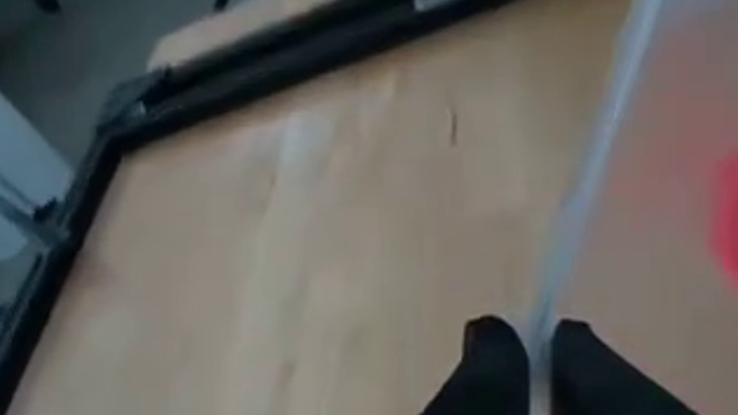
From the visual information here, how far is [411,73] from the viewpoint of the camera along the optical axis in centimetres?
52.1

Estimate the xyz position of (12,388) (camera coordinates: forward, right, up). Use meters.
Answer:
(0.499, -0.220, -0.113)

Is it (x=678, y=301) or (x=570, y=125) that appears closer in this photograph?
(x=678, y=301)

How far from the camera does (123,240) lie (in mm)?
561

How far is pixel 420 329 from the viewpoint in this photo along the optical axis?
0.36 m

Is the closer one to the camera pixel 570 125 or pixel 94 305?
pixel 570 125

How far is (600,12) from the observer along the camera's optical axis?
460 millimetres

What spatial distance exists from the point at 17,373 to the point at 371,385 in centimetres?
26.7

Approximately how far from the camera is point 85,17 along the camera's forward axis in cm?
351.9

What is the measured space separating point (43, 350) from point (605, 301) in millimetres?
372

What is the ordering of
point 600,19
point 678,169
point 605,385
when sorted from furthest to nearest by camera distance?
point 600,19, point 678,169, point 605,385

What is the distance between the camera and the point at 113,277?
0.53 m

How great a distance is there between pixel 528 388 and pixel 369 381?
284 millimetres

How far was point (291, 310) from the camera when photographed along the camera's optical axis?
421 mm

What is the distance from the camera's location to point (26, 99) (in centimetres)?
316.4

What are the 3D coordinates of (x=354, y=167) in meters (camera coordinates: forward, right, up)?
(0.478, -0.007, 0.024)

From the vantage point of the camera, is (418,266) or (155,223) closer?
(418,266)

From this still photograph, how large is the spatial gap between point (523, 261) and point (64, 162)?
2.40 m

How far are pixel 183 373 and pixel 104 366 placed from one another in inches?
2.75

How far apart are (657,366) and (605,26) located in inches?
9.39

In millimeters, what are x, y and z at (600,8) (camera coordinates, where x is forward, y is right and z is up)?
(463, 145, 125)

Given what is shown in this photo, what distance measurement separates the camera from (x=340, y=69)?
57.0 cm

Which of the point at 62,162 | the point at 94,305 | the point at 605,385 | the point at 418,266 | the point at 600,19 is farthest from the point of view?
the point at 62,162
